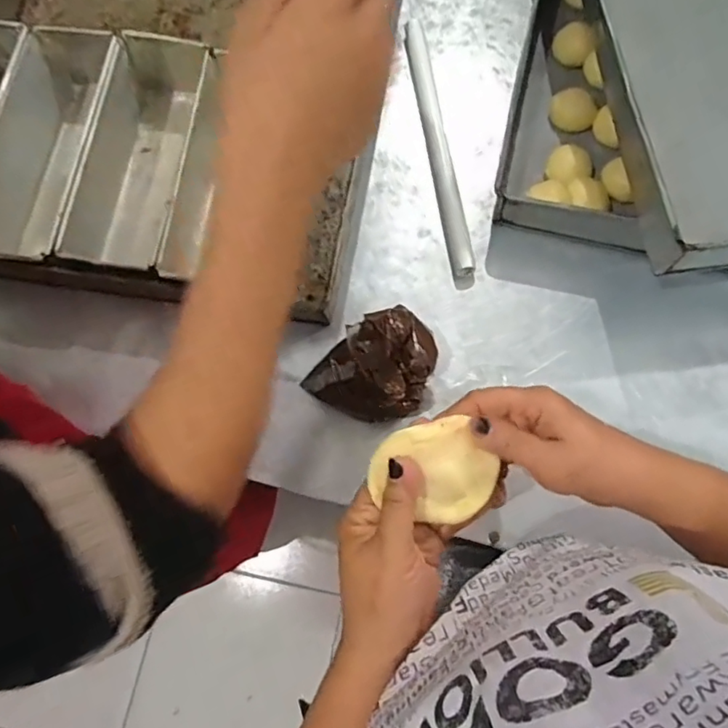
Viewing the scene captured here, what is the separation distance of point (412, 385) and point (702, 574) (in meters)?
0.268

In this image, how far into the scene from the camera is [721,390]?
18.96 inches

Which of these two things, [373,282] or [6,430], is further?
[373,282]

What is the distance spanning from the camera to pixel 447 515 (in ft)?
1.130

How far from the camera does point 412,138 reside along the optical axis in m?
0.569

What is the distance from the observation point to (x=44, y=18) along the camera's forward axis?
0.634 m

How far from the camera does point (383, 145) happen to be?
1.878 feet

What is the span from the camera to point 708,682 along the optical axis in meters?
0.162

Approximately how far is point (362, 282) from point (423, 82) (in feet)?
0.747

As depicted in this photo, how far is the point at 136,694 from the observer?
1.292 meters

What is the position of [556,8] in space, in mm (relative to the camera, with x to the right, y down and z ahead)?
(210, -387, 586)

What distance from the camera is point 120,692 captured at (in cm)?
128.6

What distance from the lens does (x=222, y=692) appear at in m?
1.296

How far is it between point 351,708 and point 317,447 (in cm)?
22.5

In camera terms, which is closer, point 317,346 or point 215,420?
point 215,420

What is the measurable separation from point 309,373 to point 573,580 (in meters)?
0.304

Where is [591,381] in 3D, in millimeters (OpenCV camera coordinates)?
(207, 16, 497)

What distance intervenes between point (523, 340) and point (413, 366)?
0.372 ft

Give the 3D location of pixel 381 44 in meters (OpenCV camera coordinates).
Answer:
(0.009, -0.169, 0.291)

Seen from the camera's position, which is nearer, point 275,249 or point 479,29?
point 275,249

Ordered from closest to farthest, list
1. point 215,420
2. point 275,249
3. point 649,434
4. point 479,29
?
point 275,249 < point 215,420 < point 649,434 < point 479,29

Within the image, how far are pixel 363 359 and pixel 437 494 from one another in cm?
15.1

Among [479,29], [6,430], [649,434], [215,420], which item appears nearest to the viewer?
[215,420]
